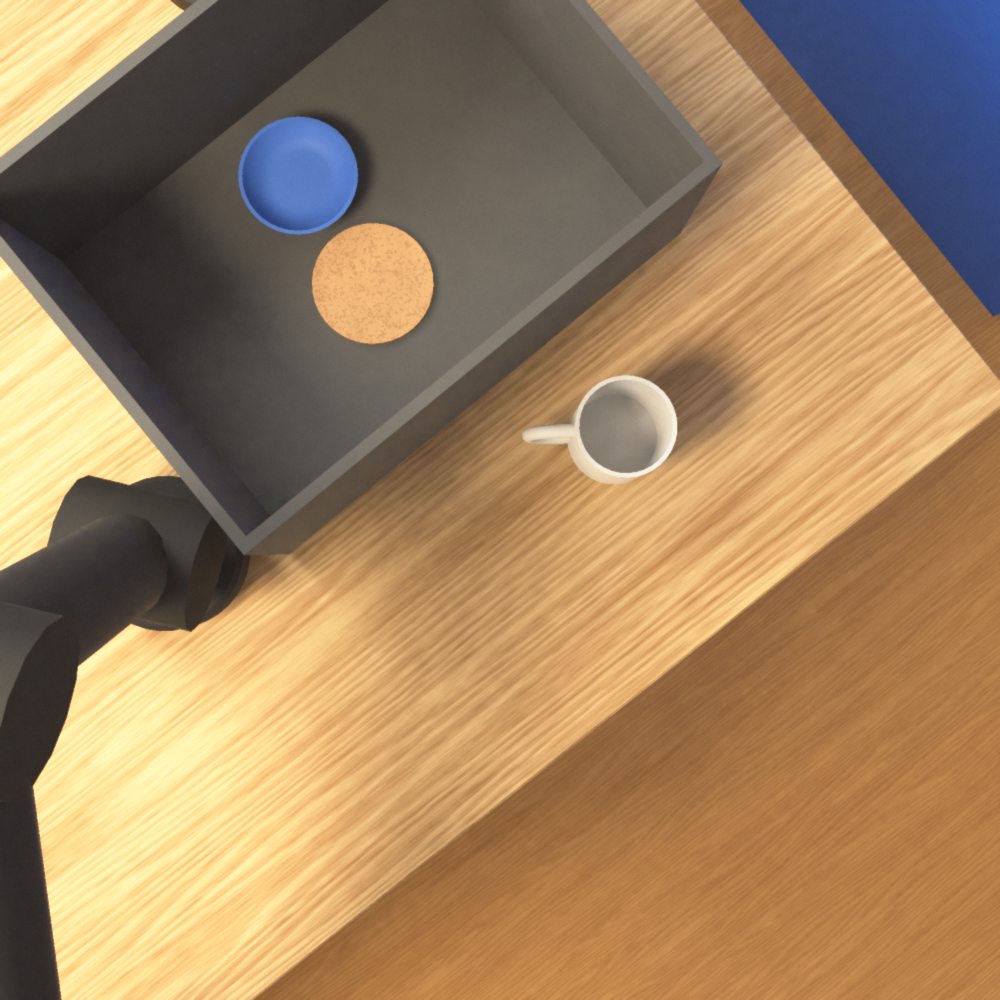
Operator: From the camera, how far is the mug at pixel [616, 430], in metres? Reply in plain English.
Robot: 0.928 metres or so.
Operator: If I'm looking through this camera, how far away is the bowl at pixel [298, 175], in metres? Reply in plain English.
Robot: 0.931 metres or so.
Operator: The surface at [214, 115] or the surface at [915, 924]: which one is farther away from the camera? Reply in plain English.
Robot: It would be the surface at [915, 924].
Operator: Need depth of the coaster at pixel [372, 283] from the camera. Give it in metres. Reply in plain English.
Robot: It's 0.928 metres away.
Operator: camera to the surface at [937, 32] distance pls
Give it in metres. Reply in plain English.
Robot: That's 1.294 metres.
Operator: How far off is the surface at [580, 354] from whoever took this picture, in metres? Reply in plain English.
Robot: 0.934 metres, roughly.
